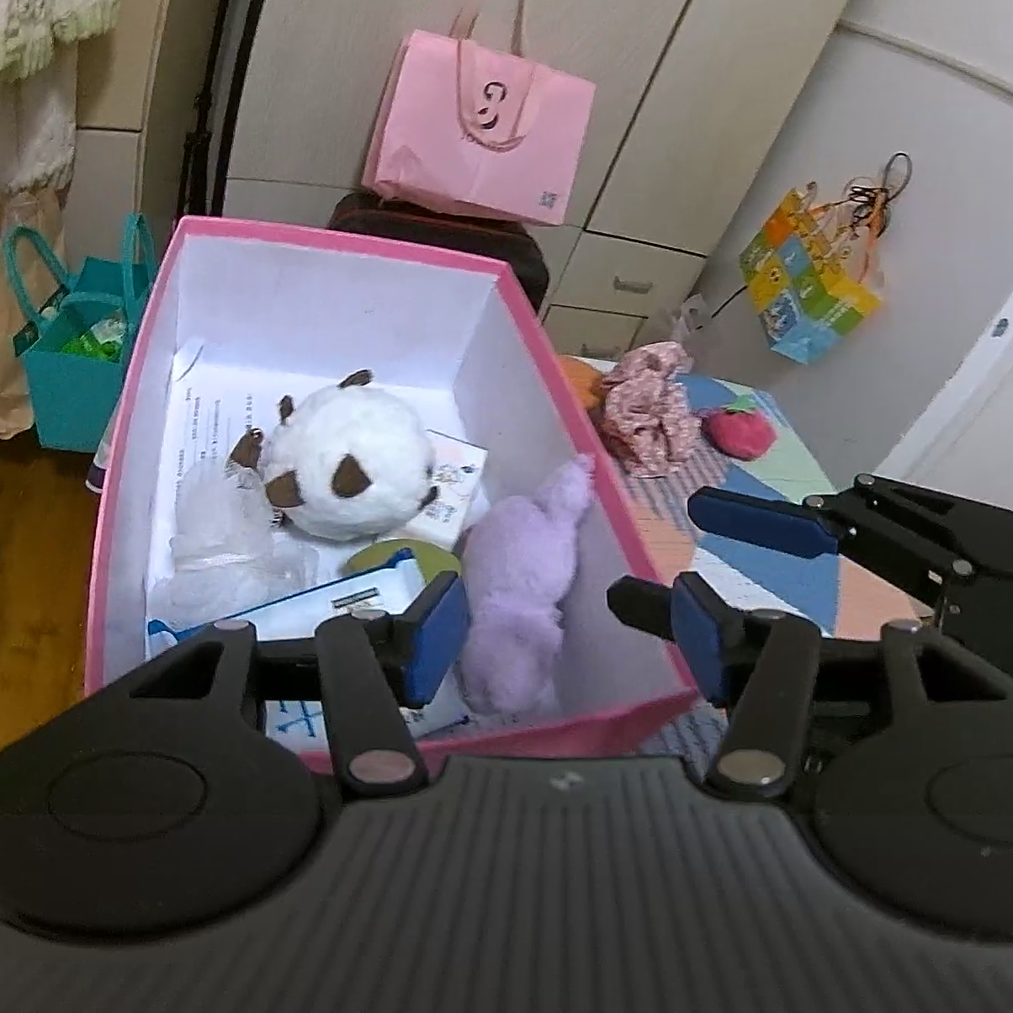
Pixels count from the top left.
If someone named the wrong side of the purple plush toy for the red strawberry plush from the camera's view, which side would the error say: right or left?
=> left
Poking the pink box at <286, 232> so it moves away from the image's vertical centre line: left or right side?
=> right
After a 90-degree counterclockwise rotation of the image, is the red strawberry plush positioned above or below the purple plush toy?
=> above
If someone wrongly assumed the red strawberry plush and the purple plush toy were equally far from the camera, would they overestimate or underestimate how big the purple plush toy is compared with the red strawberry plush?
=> overestimate
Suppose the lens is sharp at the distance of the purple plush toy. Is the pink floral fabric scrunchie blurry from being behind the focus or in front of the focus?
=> behind the focus
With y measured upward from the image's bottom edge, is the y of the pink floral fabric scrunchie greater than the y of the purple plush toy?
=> yes
